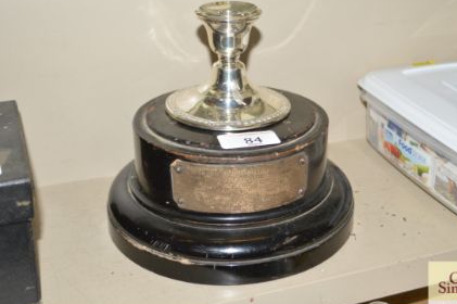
is the round wooden plinth tier at <230, 199> further away than 30 cm from cam
(yes/no)
Answer:
Yes.
How far does the camera sit from the silver plated candlestick? No need to be exact. Use a full sentence.
Answer:
From the look of it, the silver plated candlestick is 67 cm from the camera.
Give me the range from the camera to the black circular base. No need to be exact. Use a full sentence.
Answer:
The estimated depth of the black circular base from the camera is 63 cm.
